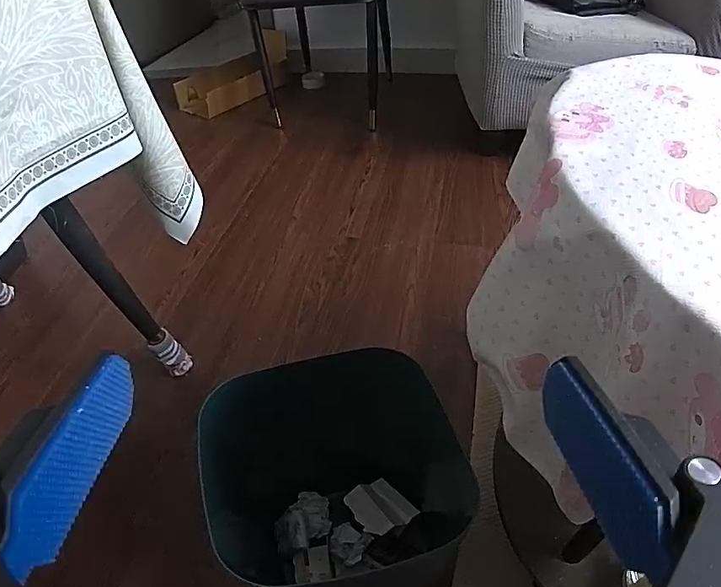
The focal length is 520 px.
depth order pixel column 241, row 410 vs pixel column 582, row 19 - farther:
Pixel column 582, row 19.
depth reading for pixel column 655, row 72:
408 millimeters.
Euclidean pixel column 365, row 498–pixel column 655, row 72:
583 millimeters.
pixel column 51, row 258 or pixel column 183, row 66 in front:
Pixel column 51, row 258.
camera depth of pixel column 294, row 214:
1174 millimeters.
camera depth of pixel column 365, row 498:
625 millimeters.
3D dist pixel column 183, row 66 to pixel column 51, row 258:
1327 millimeters.
